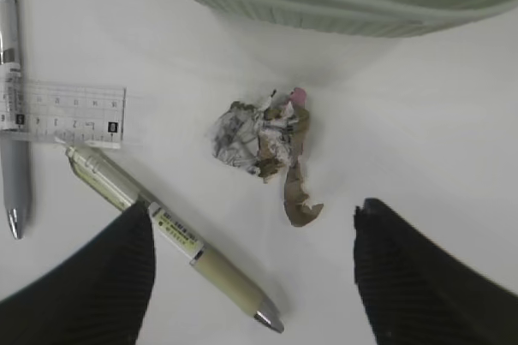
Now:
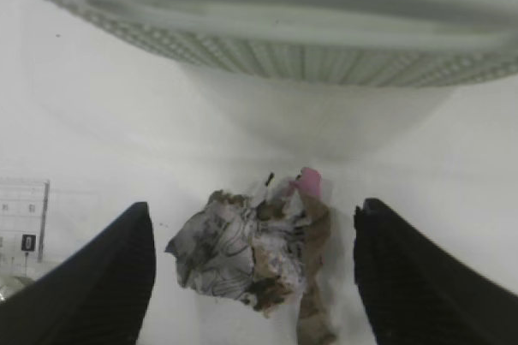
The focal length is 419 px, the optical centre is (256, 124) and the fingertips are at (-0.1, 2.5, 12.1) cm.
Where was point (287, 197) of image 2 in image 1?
[283, 105]
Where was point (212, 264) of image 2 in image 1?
[233, 146]
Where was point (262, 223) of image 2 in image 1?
[266, 121]
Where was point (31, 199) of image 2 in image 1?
[113, 98]
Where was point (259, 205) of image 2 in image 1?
[266, 110]
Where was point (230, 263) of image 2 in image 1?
[244, 147]
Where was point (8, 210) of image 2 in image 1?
[97, 105]
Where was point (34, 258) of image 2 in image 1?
[117, 137]
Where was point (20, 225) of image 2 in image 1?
[107, 115]
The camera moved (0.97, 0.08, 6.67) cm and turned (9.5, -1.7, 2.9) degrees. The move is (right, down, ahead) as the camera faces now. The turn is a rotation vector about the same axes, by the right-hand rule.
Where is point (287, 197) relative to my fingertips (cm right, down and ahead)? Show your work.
In image 1: (283, 105)
Lens distortion: small
With the camera's turn undone = (283, 105) rotated by (-9.5, 1.7, -2.9) degrees = (297, 173)
Shift in y = 173 - 197 = -24 px
Pixels from centre = 173 - 124 = 49 px
Depth = (focal length * move down - pixels from centre * move ahead) / shift = (419 * 0.08 - 49 * 6.67) / (-24) = (33.52 - 326.83) / (-24) = -293.31 / (-24) = 12.2 cm
Right of the camera = (x - centre x) * depth / focal length = (287 - 256) * 12.2 / 419 = 0.9 cm
Down from the camera = (y - centre y) * depth / focal length = (197 - 124) * 12.2 / 419 = 2.1 cm
From the fingertips = (right, down, depth) - fingertips = (0.9, 2.1, 12.2) - (-0.1, 2.5, 12.1) = (1.0, -0.4, 0.1) cm
Between the fingers? yes
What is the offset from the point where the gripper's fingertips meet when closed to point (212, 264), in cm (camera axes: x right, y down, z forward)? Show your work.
In image 1: (233, 146)
Lens distortion: small
With the camera's turn undone = (233, 146) rotated by (-9.5, 1.7, -2.9) degrees = (248, 218)
Shift in y = 218 - 264 = -46 px
Pixels from centre = 218 - 124 = 94 px
Depth = (focal length * move down - pixels from centre * move ahead) / shift = (419 * 0.08 - 94 * 6.67) / (-46) = (33.52 - 626.98) / (-46) = -593.46 / (-46) = 12.9 cm
Right of the camera = (x - centre x) * depth / focal length = (212 - 256) * 12.9 / 419 = -1.4 cm
Down from the camera = (y - centre y) * depth / focal length = (264 - 124) * 12.9 / 419 = 4.3 cm
From the fingertips = (right, down, depth) - fingertips = (-1.4, 4.3, 12.9) - (-0.1, 2.5, 12.1) = (-1.3, 1.8, 0.8) cm
Between the fingers? no
